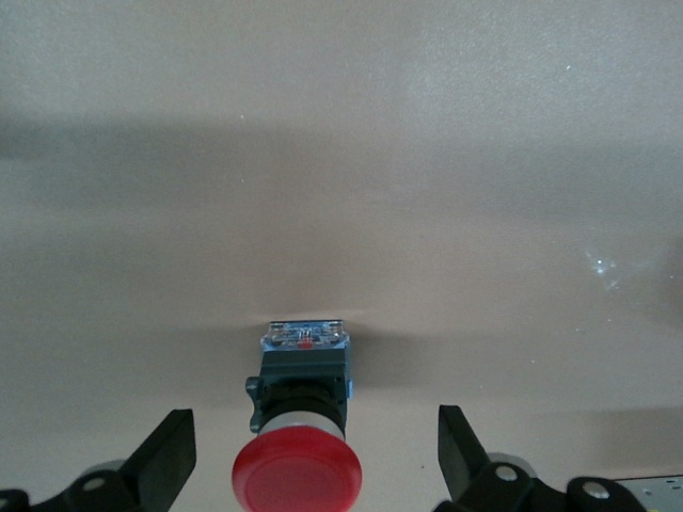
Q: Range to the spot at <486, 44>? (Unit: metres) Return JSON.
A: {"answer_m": 0.152}
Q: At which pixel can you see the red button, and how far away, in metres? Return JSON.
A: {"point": [298, 469], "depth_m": 0.118}
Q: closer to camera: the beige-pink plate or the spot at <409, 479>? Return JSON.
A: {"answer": null}
